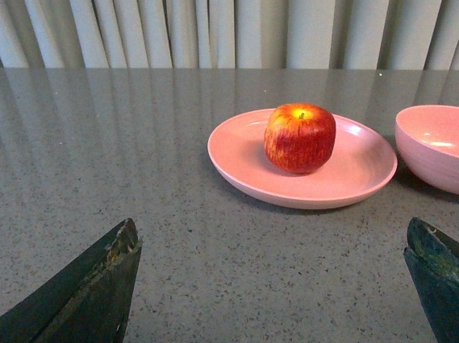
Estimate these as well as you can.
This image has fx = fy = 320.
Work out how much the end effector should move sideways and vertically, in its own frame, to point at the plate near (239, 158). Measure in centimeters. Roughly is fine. 1 centimeter to the left; 11 centimeters down
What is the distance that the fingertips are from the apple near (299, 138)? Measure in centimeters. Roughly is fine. 20 centimeters
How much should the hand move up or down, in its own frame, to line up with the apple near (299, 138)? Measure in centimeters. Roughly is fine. 6 centimeters down
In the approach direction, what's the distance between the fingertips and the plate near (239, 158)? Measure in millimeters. 229 millimeters
